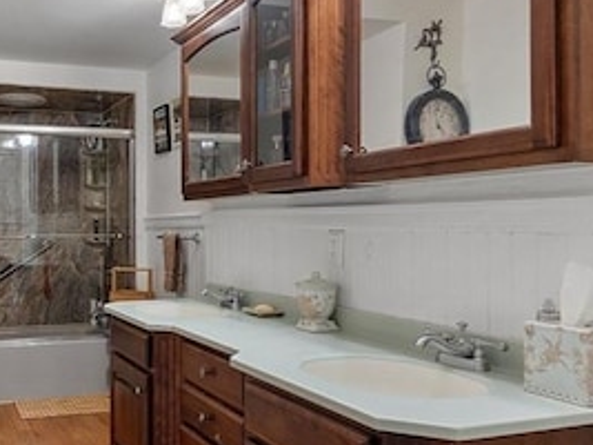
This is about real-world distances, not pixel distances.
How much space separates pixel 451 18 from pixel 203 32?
1324 millimetres

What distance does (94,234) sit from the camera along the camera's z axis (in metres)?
4.78

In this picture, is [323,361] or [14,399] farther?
[14,399]

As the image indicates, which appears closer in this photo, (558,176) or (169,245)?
(558,176)

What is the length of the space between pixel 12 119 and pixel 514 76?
410cm

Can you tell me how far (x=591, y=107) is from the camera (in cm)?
144

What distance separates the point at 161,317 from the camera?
101 inches

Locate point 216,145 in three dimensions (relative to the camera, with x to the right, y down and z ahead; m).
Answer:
(-0.35, -0.33, 2.76)

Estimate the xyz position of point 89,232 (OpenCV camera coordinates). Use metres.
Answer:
(-1.61, 0.08, 4.80)

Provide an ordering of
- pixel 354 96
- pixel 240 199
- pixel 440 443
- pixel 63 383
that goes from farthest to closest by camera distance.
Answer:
pixel 63 383
pixel 240 199
pixel 354 96
pixel 440 443

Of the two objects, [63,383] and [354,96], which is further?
[63,383]

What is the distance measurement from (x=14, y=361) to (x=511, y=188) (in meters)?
3.40

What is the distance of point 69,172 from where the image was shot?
4.77 metres

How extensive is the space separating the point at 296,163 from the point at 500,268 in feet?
2.13

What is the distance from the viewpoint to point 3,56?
387cm

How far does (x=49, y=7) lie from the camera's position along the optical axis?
3.07 meters

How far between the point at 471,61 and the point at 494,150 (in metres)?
0.26

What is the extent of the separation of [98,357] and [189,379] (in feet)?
7.83

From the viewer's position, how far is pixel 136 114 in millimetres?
4274

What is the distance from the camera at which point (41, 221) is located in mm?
4751

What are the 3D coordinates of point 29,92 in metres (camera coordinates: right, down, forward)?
(-1.88, -0.93, 4.28)

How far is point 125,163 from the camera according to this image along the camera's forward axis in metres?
4.42

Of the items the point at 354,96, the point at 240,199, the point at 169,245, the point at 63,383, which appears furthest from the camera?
the point at 63,383
